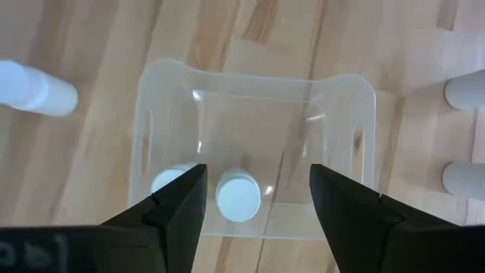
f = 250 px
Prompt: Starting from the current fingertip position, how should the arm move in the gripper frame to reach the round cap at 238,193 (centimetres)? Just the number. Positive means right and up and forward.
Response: -1.2, -5.9, 7.6

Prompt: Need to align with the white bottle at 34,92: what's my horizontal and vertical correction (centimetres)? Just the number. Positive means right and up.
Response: -18.9, 1.8

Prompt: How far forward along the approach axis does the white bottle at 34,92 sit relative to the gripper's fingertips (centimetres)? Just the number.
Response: 11.5

